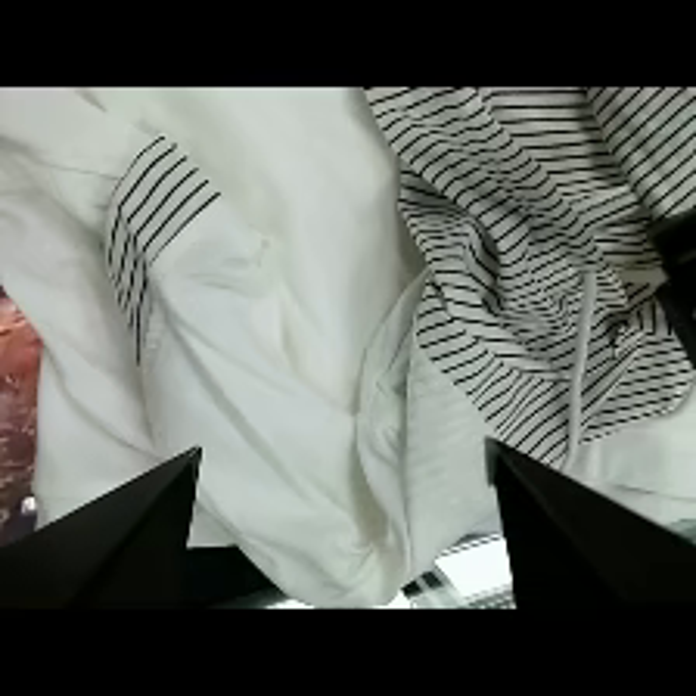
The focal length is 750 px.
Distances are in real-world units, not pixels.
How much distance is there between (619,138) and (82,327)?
0.725ft

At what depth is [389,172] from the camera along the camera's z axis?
29.4 centimetres

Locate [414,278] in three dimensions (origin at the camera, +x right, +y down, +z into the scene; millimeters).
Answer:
(36, -33, 301)

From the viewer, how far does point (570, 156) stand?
0.979ft

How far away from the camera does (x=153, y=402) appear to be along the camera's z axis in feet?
0.851

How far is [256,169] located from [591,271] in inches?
5.61

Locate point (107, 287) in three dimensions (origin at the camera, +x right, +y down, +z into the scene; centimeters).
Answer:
(-8.2, -2.7, 28.0)

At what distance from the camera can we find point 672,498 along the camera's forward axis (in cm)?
35.2

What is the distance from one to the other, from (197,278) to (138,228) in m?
0.025

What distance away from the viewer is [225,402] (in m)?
0.256

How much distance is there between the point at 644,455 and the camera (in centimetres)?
34.0

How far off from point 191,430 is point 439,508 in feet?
0.322

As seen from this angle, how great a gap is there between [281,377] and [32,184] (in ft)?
0.369

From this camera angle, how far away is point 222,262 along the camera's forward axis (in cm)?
25.2

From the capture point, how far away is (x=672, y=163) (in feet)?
0.944

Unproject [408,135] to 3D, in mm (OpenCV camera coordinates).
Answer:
(32, -85, 282)

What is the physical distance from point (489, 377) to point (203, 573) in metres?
0.143

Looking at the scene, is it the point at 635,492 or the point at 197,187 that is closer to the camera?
the point at 197,187

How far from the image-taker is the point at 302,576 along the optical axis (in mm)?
284
